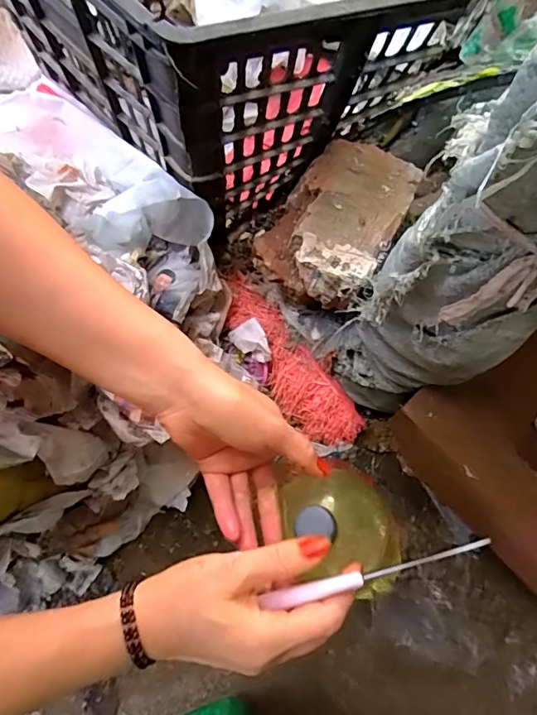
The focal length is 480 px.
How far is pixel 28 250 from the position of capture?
0.306 metres

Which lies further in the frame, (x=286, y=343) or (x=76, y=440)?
(x=286, y=343)

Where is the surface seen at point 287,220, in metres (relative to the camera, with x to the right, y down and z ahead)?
(0.024, -0.173, 0.610)

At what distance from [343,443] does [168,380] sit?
1.183 feet

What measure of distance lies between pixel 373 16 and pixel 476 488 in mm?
441

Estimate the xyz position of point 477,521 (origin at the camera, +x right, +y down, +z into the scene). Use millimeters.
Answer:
(220, 173, 508)

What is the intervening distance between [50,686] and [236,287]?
18.90 inches

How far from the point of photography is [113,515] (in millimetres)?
591

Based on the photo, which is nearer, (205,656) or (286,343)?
(205,656)

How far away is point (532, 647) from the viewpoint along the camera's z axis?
590 mm

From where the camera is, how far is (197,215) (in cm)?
57.5

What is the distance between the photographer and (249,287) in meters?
0.668

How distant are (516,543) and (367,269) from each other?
321 mm

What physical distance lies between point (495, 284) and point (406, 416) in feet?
0.779

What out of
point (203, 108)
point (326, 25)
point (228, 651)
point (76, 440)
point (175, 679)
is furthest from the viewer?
point (175, 679)

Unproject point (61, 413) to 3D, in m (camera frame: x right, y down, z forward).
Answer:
(-0.224, 0.061, 0.523)

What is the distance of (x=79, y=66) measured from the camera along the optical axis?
55.3cm

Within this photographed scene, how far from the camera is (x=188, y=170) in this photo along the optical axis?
1.762 feet

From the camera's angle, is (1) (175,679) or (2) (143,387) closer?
(2) (143,387)

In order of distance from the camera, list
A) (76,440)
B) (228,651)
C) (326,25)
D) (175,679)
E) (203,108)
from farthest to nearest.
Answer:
(175,679)
(76,440)
(203,108)
(326,25)
(228,651)

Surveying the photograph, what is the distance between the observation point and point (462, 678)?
584mm

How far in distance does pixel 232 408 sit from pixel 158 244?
355 millimetres

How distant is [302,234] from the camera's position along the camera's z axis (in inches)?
21.31
